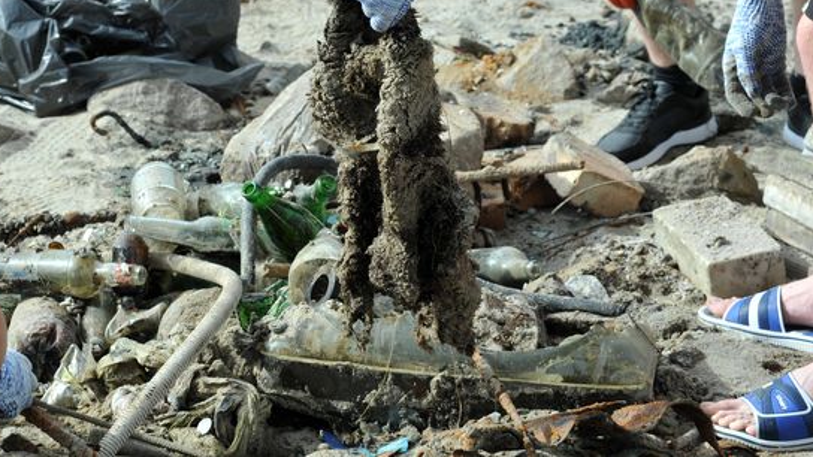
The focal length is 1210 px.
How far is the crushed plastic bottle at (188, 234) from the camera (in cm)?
366.6
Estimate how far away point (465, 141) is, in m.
4.238
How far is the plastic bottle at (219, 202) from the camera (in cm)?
395.7
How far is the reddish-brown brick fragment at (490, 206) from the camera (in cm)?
409.0
